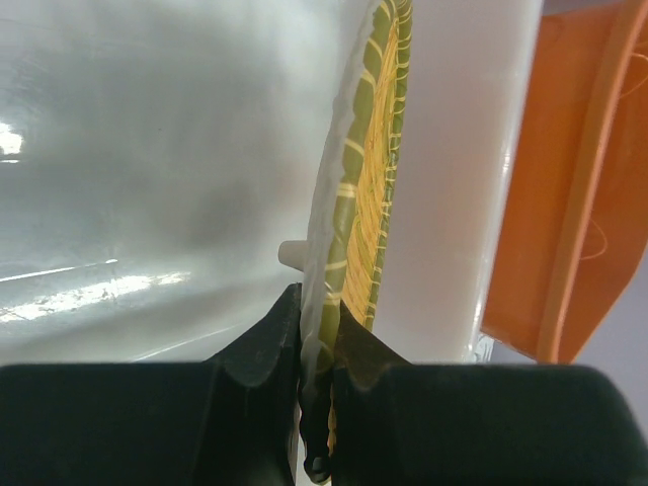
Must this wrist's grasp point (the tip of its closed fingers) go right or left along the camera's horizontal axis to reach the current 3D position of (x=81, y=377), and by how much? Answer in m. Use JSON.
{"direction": "left", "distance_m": 0.018}

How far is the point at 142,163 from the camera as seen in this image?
211 mm

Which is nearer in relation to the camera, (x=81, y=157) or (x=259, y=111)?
(x=81, y=157)

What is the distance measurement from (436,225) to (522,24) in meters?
0.123

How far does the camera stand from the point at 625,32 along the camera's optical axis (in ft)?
0.683

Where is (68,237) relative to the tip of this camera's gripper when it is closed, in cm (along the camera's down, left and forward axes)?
(-2.3, 12.1, 4.5)

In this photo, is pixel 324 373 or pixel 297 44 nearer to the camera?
pixel 324 373

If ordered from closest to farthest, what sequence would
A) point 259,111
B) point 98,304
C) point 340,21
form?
point 98,304 → point 259,111 → point 340,21

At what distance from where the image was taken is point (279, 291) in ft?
1.007

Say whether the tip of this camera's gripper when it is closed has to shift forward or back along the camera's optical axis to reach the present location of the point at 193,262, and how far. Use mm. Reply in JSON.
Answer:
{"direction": "forward", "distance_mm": 98}

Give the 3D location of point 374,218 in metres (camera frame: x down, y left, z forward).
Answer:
(-0.015, -0.030, 0.202)

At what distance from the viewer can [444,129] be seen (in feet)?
0.819

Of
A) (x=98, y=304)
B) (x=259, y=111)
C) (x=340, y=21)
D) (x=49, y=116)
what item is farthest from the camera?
(x=340, y=21)

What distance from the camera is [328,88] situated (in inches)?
11.28

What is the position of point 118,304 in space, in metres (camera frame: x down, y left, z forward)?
(0.032, 0.110, 0.221)

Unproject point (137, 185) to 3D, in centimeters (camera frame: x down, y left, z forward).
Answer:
(-3.3, 9.6, 21.2)

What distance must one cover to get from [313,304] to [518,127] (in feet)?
0.638

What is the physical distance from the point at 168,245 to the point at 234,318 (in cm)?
7.7

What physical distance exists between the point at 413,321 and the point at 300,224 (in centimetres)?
11.0

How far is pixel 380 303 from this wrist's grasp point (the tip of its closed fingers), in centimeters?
16.1

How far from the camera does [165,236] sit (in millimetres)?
230

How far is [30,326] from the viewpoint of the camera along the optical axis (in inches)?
7.61

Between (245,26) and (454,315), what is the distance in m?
0.225

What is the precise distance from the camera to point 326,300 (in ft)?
0.336

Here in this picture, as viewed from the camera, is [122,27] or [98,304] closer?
[122,27]

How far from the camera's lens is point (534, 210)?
254mm

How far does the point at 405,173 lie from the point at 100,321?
20.9cm
